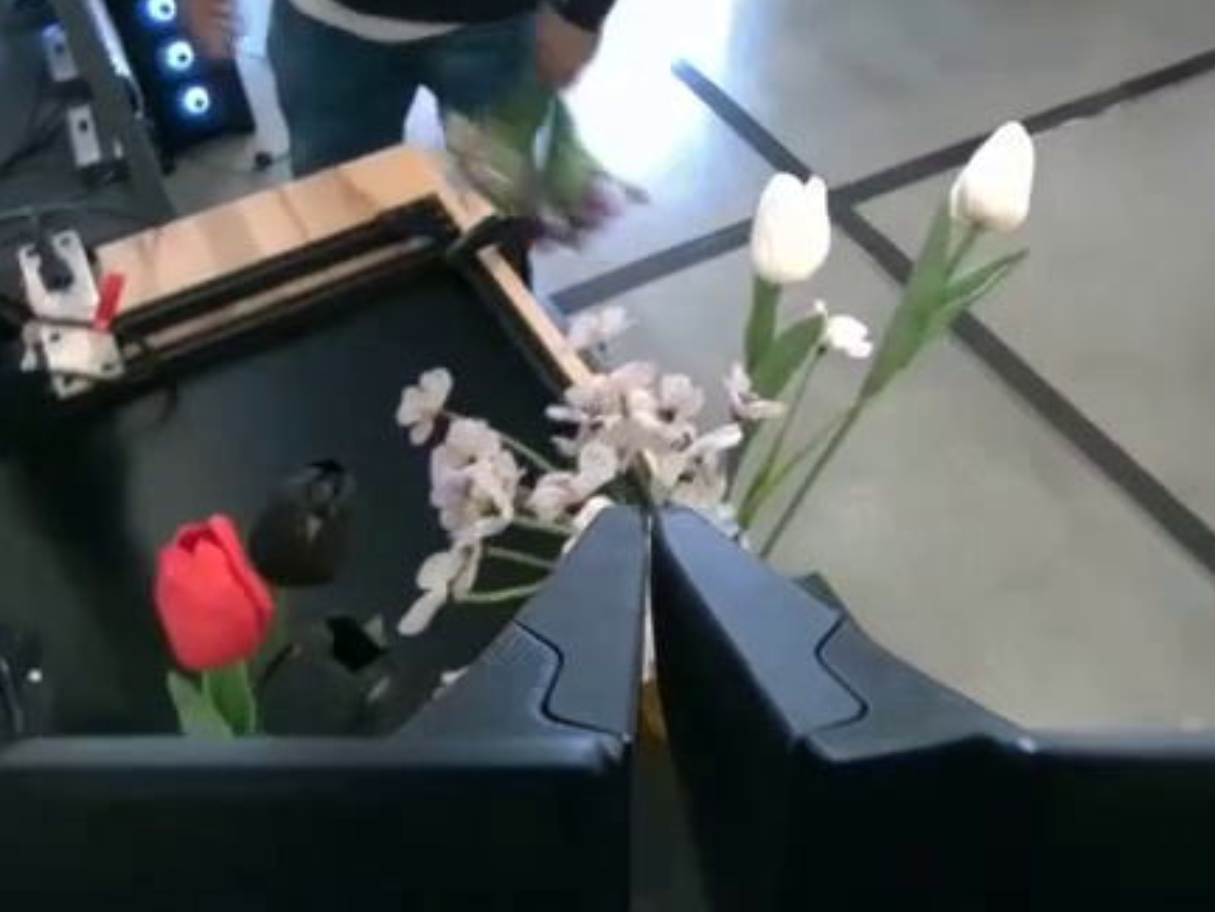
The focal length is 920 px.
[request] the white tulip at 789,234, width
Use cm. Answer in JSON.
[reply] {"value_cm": 3.1}
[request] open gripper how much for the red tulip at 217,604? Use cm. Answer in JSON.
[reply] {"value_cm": 2.9}
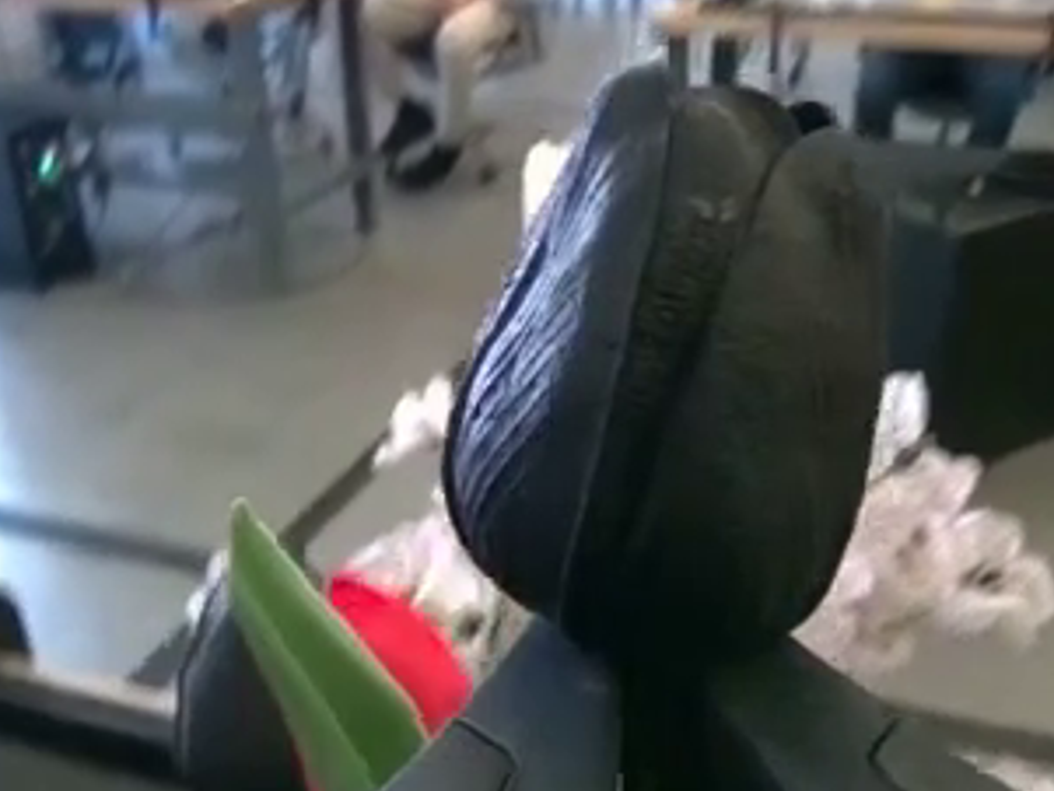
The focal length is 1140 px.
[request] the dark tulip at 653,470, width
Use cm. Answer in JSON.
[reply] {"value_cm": 3.4}
